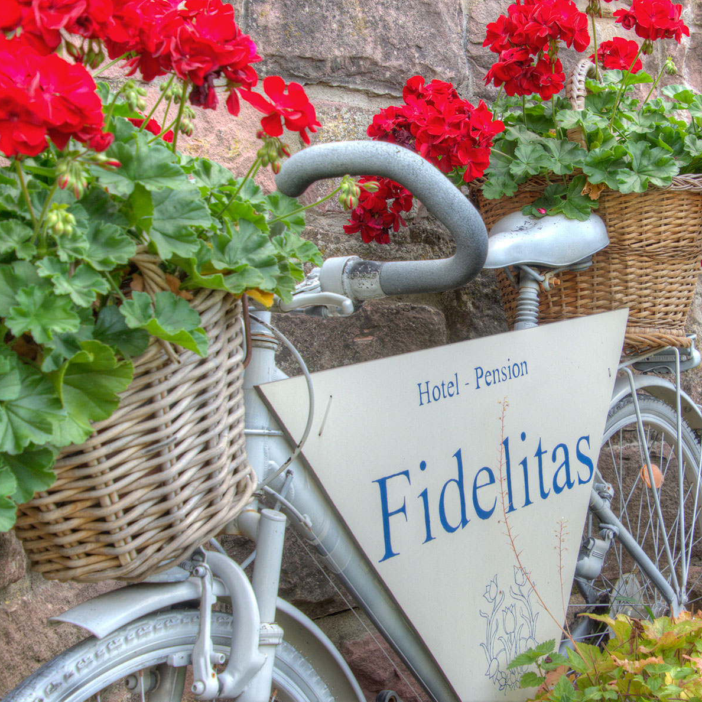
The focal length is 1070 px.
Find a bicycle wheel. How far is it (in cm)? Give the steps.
Pixel: (648, 523)
Endpoints: (636, 616), (664, 403)
Size in pixels = √((664 - 636)² + (616 - 403)²) = 215 px
True size ≈ 37.2 cm
Distance = focal length · true size / size in pixels = 1070 · 37.2 / 215 = 185.1 cm
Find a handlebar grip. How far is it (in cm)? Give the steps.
Pixel: (420, 188)
Endpoints: (313, 145), (481, 267)
Size in pixels = √((481 - 313)² + (267 - 145)²) = 208 px
True size ≈ 20.7 cm
Distance = focal length · true size / size in pixels = 1070 · 20.7 / 208 = 106.5 cm
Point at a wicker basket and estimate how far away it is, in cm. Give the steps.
Pixel: (151, 462)
Endpoints: (69, 579), (239, 309)
Size in pixels = √((239 - 69)² + (579 - 309)²) = 319 px
True size ≈ 28.1 cm
Distance = focal length · true size / size in pixels = 1070 · 28.1 / 319 = 94.3 cm
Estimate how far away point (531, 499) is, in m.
1.357
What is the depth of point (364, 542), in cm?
119.3
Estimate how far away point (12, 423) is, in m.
0.859
